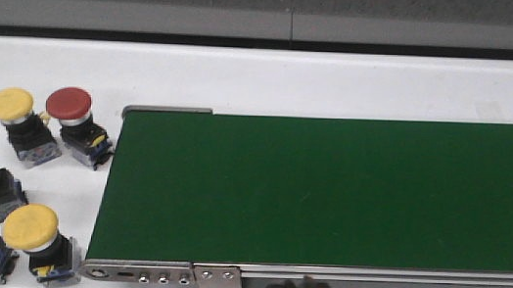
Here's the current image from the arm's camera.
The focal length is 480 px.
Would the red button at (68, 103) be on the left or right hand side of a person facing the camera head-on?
right
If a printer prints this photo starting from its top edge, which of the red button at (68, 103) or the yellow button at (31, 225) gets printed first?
the red button
